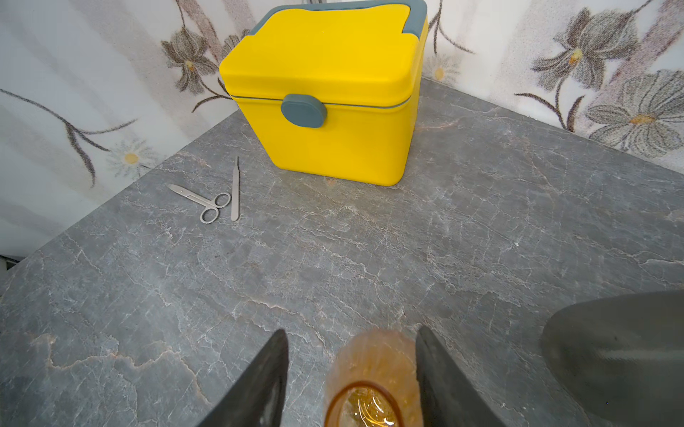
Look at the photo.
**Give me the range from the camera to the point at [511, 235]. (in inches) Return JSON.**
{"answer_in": 11}

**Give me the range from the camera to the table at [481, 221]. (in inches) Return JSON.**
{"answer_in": 11}

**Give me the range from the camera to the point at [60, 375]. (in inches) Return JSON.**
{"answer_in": 11}

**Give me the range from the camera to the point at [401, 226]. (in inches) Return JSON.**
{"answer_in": 12}

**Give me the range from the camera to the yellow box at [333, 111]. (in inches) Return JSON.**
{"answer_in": 10}

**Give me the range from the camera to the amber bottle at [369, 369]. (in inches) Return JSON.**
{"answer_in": 9}

